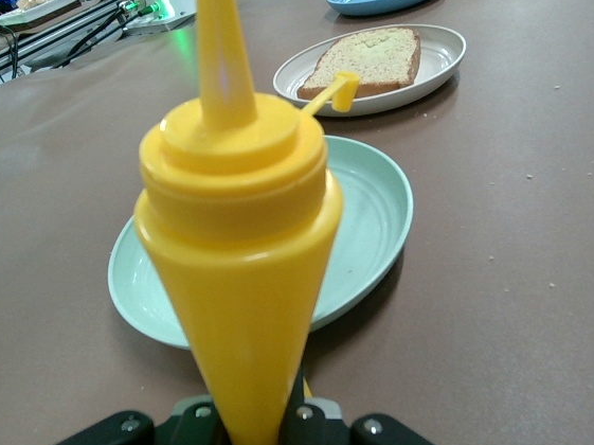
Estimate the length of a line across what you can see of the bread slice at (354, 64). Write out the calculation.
Real size ≈ 11.1 cm
Edge pixels: (312, 72), (420, 54)
Size in the image = √((420 − 312)² + (72 − 54)²) = 109 px
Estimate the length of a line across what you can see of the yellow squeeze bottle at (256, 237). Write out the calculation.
Real size ≈ 3.5 cm
Edge pixels: (136, 208), (328, 255)
Size in the image = √((328 − 136)² + (255 − 208)²) = 198 px
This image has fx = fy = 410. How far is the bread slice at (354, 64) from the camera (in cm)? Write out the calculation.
Distance = focal length × real size ÷ size in the image = 410 × 11.1 ÷ 109 = 41.8 cm
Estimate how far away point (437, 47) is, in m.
0.437
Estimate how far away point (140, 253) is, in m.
0.280
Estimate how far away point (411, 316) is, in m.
0.212
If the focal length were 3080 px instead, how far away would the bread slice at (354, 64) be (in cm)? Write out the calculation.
Distance = focal length × real size ÷ size in the image = 3080 × 11.1 ÷ 109 = 313.7 cm
